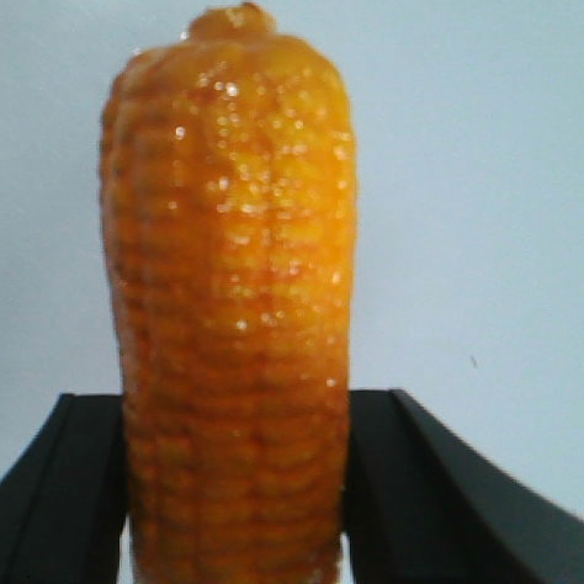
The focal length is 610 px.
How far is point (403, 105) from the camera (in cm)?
21.9
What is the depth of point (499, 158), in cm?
22.4
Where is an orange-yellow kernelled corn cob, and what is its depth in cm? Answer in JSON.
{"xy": [228, 146], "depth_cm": 8.0}
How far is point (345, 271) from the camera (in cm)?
9.2
